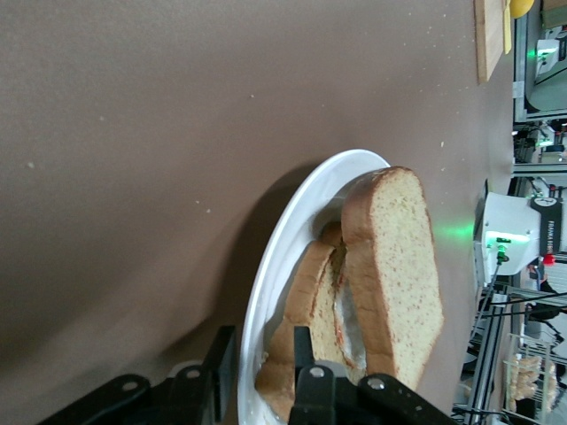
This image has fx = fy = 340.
what depth is point (319, 149) at
1: 23.2 cm 2: 11.0 cm 3: 49.0 cm 4: 5.2 cm
1

How far into the scene is point (178, 405), counting from the camera?
1: 6.1 cm 2: 2.6 cm 3: 9.4 cm 4: 4.0 cm
3

Point (376, 370) is it farther from camera than point (260, 365)?
1: No 2: Yes
2

